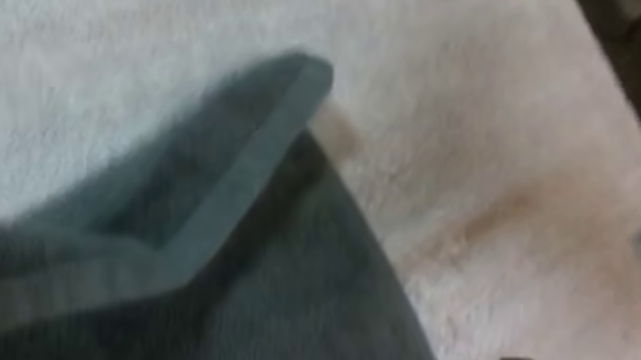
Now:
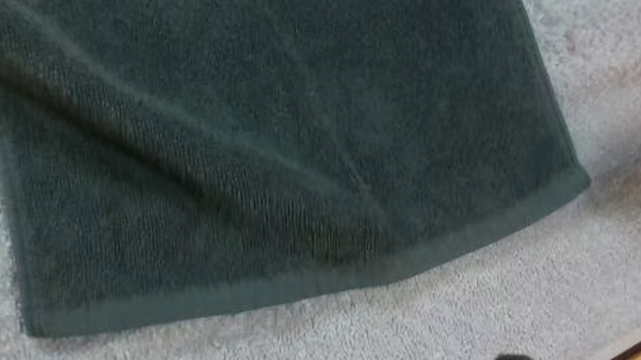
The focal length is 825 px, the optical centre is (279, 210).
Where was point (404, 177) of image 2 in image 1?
out of view
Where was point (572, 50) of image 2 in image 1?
[455, 335]
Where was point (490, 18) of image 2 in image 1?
[382, 323]
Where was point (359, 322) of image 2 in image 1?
out of view
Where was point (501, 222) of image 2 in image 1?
out of view
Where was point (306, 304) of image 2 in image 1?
out of view
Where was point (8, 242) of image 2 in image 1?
out of view
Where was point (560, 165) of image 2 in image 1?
out of view
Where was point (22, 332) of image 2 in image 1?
out of view
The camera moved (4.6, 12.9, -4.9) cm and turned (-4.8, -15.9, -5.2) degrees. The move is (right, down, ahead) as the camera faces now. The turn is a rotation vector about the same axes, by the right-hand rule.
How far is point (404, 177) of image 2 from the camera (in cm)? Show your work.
Same point in image 1: out of view, so can't triangulate
Estimated depth: about 38.9 cm
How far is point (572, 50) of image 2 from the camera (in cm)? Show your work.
Same point in image 1: (455, 335)
Lens distortion: small
With the camera's turn undone = (455, 335) rotated by (4.8, 15.9, 5.2) degrees = (702, 302)
Parallax in y = 302 - 50 = 252 px
Pixels from centre = 302 - 210 = 92 px
Depth = (focal length * move down - pixels from centre * move ahead) / parallax = (825 * 12.9 - 92 * (-4.9)) / 252 = (10642.5 - (-450.8)) / 252 = 11093.3 / 252 = 44.0 cm
